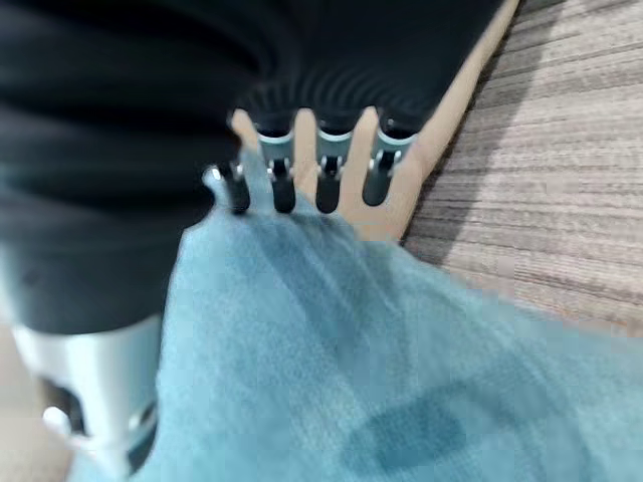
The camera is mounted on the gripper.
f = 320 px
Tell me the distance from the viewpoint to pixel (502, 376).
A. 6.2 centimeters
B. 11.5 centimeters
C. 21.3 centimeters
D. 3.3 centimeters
B. 11.5 centimeters
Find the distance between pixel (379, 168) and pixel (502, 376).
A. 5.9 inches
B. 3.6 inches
B. 3.6 inches
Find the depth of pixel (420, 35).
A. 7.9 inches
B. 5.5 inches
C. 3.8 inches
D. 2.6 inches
D. 2.6 inches
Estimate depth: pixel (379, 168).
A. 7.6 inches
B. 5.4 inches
B. 5.4 inches
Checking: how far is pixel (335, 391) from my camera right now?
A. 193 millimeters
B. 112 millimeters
B. 112 millimeters
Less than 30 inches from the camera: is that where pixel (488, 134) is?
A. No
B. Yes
B. Yes
